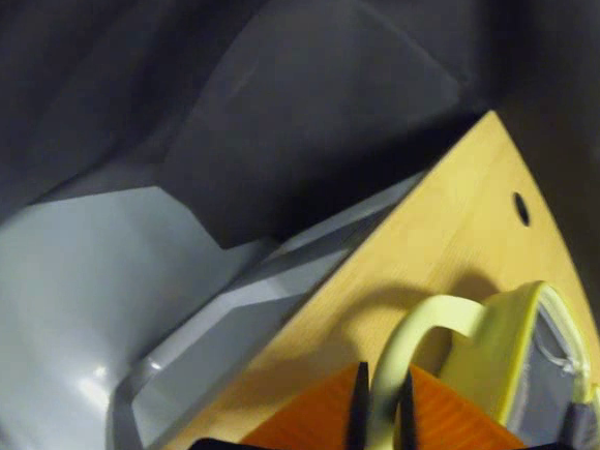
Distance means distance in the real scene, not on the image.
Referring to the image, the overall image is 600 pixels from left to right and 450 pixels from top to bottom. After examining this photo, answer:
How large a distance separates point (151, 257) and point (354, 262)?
0.911 meters

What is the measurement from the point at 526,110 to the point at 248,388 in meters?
0.572

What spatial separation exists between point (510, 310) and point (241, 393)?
160 millimetres

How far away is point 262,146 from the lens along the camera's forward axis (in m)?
0.664

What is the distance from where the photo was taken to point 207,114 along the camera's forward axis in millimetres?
624

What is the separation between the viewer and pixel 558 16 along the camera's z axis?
270 mm

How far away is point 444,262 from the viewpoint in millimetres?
251

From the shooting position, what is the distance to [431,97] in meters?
0.504

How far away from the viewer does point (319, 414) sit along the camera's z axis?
0.097 m

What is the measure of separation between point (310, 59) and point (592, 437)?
32.64 inches

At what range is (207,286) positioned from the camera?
39.40 inches

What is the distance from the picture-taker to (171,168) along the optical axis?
0.780 metres

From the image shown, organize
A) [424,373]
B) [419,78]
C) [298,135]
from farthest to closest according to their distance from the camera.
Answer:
[298,135]
[419,78]
[424,373]

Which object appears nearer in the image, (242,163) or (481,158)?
(481,158)

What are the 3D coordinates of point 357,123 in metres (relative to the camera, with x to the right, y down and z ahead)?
(0.099, -0.213, 0.580)

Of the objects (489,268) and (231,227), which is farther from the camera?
(231,227)

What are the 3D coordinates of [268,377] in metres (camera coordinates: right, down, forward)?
(-0.019, 0.078, 0.139)

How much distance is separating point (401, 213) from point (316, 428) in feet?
0.617

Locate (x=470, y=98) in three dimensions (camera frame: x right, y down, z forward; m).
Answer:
(0.283, -0.257, 0.484)

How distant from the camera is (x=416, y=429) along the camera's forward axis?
0.269 ft

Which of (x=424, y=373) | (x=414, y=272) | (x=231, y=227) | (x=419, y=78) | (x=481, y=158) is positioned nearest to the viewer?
(x=424, y=373)

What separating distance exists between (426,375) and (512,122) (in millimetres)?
535

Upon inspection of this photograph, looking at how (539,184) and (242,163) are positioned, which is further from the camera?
(242,163)
